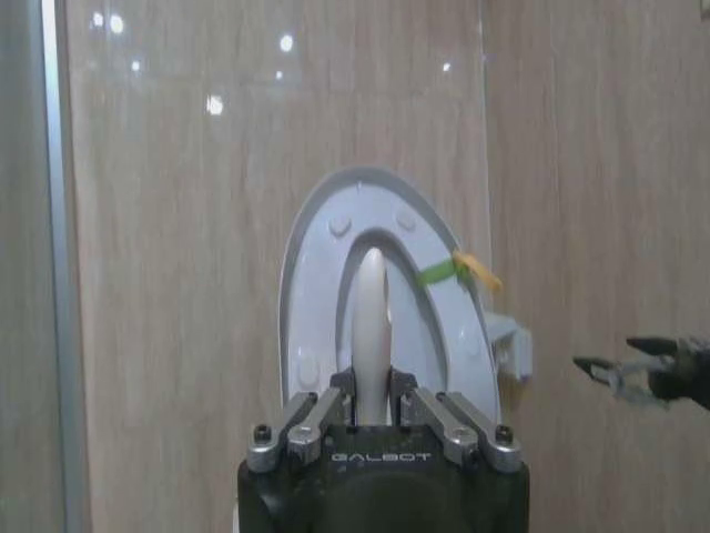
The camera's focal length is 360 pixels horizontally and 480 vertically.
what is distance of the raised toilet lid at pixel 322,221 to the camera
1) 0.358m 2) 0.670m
2

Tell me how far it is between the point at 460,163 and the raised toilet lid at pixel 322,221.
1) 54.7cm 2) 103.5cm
1

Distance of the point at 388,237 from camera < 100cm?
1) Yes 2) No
1

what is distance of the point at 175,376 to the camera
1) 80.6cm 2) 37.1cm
1

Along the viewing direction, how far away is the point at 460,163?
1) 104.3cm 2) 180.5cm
1

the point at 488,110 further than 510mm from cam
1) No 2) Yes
2

